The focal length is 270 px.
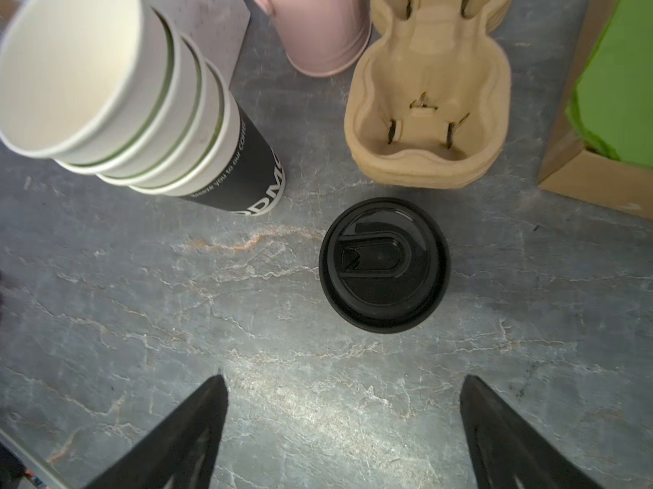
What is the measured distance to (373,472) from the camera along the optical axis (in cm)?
21.3

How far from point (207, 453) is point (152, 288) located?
246 mm

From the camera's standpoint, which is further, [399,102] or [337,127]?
[337,127]

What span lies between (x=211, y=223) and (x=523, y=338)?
0.290 metres

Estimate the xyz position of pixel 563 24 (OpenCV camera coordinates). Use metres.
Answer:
(0.203, -0.177, 0.217)

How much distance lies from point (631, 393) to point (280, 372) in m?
0.253

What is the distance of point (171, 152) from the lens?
144 millimetres

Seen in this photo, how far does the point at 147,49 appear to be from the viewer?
0.115 metres

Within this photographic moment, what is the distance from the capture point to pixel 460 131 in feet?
0.638

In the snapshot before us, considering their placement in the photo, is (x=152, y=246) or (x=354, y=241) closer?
(x=354, y=241)

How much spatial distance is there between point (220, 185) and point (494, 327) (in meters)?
0.221

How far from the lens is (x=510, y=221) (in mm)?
209

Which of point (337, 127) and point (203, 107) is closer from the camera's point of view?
point (203, 107)

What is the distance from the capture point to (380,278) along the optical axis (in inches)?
6.88

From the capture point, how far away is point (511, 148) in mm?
216

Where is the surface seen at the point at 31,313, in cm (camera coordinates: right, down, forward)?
(-33.6, 7.3, 33.9)

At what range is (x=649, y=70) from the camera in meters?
0.147
